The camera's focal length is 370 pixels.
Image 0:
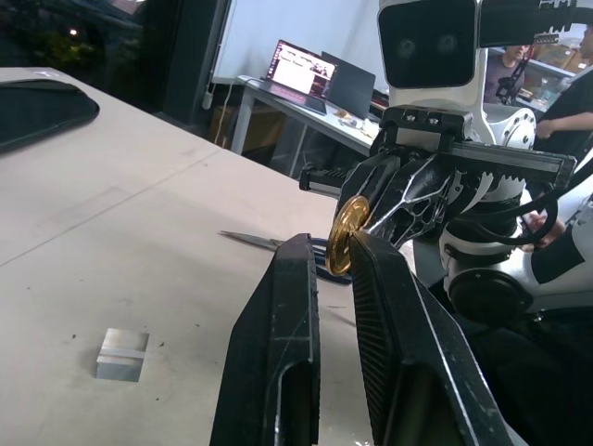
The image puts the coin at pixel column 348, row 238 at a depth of 10.1 centimeters.
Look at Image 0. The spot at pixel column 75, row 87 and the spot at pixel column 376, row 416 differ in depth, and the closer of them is the spot at pixel column 376, row 416.
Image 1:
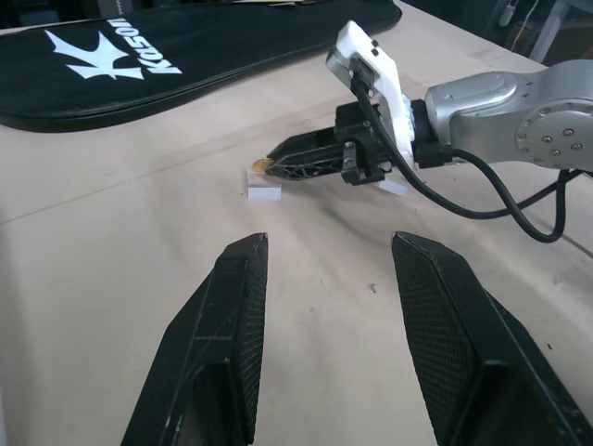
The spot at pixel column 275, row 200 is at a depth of 32.5 centimeters.
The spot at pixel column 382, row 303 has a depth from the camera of 26.4 centimeters.
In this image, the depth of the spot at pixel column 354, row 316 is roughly 25.5 centimeters.
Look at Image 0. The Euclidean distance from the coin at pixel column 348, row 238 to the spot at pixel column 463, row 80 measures 9.5 centimeters.
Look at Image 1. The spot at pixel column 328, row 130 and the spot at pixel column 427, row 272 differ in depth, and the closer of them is the spot at pixel column 427, row 272.
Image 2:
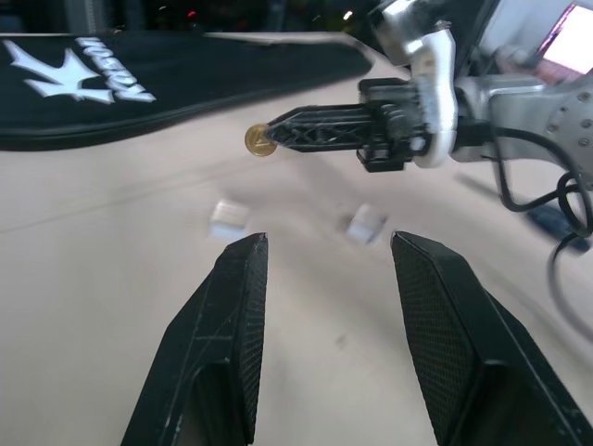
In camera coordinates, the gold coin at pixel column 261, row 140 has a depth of 26.4 centimeters.
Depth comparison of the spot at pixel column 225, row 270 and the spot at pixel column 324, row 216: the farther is the spot at pixel column 324, row 216.
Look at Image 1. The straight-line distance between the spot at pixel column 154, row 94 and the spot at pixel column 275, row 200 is 19.6 centimeters.
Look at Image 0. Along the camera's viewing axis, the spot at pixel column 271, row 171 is 66.9 centimeters out.
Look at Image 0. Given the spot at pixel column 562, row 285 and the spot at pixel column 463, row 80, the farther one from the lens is the spot at pixel column 562, row 285.
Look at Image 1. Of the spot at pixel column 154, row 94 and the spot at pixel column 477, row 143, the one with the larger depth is the spot at pixel column 154, row 94.
